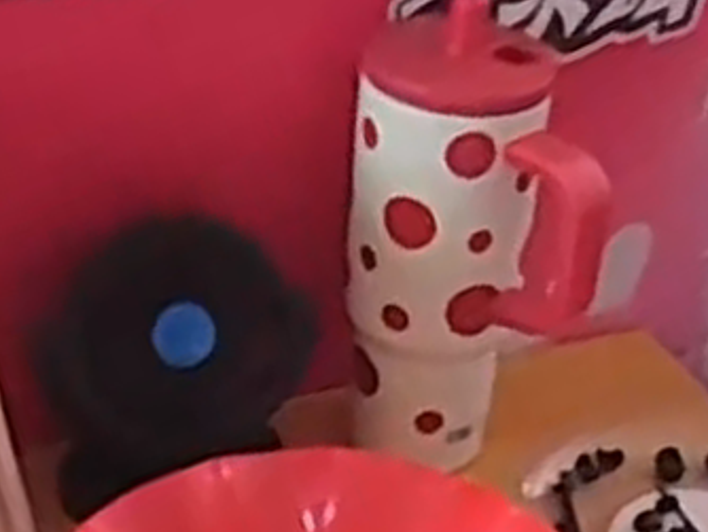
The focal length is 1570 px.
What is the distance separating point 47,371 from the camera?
0.727m

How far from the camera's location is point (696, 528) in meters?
0.760

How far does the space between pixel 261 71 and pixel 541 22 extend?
152mm

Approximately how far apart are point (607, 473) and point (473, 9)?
0.837ft

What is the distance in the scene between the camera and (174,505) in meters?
0.677

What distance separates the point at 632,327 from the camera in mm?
935

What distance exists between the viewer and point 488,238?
717 mm

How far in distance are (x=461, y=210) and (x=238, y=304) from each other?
0.112 m

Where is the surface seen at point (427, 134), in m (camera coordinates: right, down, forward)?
(0.032, -0.057, 0.691)

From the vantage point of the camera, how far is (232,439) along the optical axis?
76.3 cm

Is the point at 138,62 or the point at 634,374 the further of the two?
the point at 634,374

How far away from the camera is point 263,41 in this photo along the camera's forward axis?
28.20 inches

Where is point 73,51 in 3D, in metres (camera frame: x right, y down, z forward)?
(-0.120, -0.091, 0.689)

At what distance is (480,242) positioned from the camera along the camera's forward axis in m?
0.716

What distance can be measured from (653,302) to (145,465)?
340 millimetres

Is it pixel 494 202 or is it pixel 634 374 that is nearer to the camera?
pixel 494 202

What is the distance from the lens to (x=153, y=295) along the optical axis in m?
0.725

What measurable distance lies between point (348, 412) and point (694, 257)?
25.3cm

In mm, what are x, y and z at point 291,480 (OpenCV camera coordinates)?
(-28, 94, 689)

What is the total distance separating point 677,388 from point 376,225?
24.8 cm
